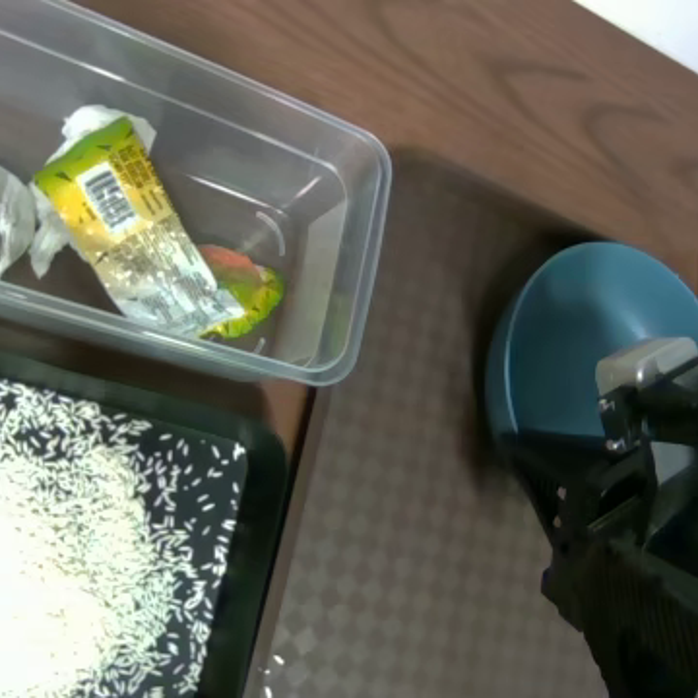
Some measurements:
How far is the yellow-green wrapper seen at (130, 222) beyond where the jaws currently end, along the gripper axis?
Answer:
around 9.5 inches
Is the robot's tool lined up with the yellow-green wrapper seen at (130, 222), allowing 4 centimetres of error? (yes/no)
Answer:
no
